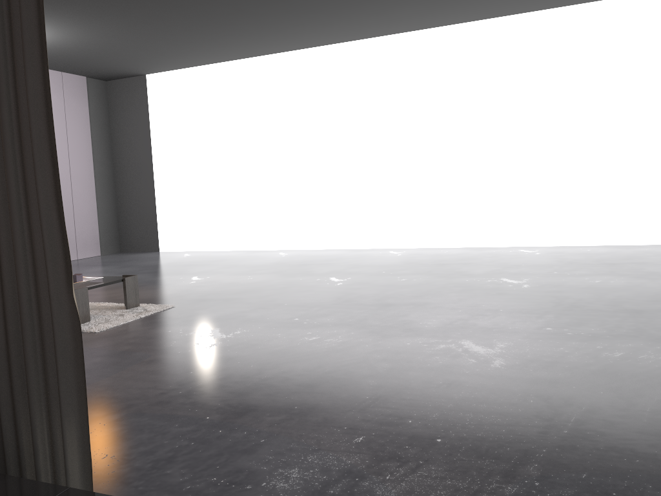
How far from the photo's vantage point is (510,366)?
281cm

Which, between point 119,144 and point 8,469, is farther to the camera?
point 119,144

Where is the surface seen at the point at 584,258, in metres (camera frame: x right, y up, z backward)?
(2.76, -0.42, -6.21)

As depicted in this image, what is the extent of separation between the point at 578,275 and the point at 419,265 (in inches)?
68.9

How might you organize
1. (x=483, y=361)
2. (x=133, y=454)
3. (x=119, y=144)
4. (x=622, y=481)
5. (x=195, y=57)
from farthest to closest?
(x=119, y=144), (x=195, y=57), (x=483, y=361), (x=133, y=454), (x=622, y=481)

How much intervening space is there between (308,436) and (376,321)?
5.83ft

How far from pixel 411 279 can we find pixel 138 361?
2932mm

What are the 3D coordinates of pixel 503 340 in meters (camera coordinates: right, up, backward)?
(0.98, -0.69, -3.26)

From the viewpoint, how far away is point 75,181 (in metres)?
9.24

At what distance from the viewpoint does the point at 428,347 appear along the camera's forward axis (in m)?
3.22

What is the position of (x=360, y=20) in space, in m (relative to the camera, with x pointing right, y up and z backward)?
(0.38, 2.51, -7.23)

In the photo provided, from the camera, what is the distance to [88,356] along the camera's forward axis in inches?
135

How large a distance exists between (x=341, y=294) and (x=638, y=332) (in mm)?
2376

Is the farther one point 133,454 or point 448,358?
point 448,358

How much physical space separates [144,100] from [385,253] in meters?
5.02

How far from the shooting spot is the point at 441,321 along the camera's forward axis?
3.77 metres

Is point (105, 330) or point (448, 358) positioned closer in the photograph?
point (448, 358)

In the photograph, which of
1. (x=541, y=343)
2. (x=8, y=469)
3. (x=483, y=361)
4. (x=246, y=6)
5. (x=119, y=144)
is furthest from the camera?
(x=119, y=144)

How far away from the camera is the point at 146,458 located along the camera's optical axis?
205cm

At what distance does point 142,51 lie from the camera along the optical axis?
8124mm

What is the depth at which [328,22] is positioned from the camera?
720cm

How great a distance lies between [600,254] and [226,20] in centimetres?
511

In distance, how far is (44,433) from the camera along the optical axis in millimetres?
1512
